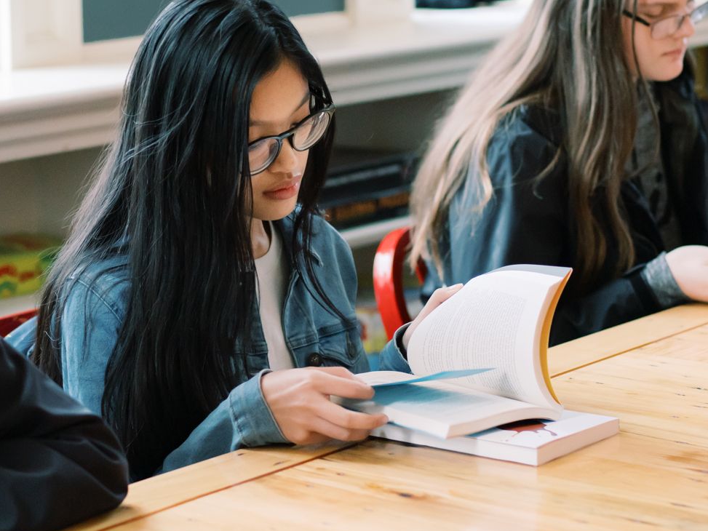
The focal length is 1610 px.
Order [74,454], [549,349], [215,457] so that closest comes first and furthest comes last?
[74,454], [215,457], [549,349]

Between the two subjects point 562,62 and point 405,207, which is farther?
point 405,207

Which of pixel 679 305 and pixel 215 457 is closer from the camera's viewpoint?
pixel 215 457

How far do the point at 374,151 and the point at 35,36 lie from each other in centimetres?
98

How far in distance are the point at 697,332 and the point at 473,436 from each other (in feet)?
1.79

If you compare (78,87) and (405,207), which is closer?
(78,87)

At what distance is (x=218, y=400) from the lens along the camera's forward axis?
1587 mm

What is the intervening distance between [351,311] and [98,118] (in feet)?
3.20

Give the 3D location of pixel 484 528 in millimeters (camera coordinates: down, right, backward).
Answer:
(202, 100, -1241)

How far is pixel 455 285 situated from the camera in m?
1.69

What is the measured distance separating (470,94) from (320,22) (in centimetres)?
118

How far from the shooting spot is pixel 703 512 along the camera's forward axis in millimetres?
1272

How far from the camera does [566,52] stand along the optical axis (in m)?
2.17

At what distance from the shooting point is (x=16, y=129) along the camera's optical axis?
2495 mm

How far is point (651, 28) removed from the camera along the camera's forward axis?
216 centimetres

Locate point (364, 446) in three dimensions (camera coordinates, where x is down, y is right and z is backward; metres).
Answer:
(0.16, 0.01, -1.47)

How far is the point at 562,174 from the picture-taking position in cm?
212

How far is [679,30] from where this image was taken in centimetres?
218

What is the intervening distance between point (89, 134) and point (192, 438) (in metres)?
1.23

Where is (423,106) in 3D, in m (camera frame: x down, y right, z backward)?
(-0.35, 0.15, -3.52)

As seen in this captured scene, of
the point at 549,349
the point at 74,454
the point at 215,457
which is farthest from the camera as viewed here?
the point at 549,349

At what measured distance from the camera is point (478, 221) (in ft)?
6.87

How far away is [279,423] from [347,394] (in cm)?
7
